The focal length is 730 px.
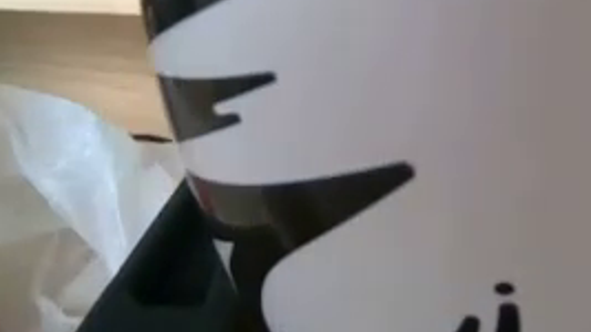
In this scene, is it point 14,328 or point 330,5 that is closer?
point 330,5

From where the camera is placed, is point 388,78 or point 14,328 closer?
point 388,78

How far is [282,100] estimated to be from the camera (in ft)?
0.199

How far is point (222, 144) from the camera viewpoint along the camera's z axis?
6.7 centimetres

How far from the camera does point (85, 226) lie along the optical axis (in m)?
0.437

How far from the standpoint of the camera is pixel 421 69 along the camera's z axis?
0.055 meters

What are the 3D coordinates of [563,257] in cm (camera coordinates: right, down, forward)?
(2.3, 0.8, 6.0)

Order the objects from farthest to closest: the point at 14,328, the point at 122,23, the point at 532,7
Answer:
the point at 122,23, the point at 14,328, the point at 532,7

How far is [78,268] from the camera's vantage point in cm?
47.4

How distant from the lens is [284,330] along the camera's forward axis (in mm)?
76

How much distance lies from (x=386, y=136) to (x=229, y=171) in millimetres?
17

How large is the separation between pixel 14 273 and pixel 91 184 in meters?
0.084

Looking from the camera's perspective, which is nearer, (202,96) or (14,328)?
(202,96)

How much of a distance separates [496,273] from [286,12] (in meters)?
0.028

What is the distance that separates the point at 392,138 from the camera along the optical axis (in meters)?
0.058

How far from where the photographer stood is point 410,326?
6.7 cm

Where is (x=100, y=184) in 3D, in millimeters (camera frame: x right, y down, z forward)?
(-100, 9, 416)

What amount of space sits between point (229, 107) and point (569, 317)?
0.116ft

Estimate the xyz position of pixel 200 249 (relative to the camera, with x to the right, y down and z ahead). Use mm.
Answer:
(-11, 10, 98)

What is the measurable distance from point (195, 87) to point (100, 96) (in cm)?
62.9

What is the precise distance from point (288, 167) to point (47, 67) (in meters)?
0.661

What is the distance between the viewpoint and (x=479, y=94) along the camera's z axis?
0.178 ft

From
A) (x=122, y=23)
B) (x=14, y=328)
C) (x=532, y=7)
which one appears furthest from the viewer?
(x=122, y=23)
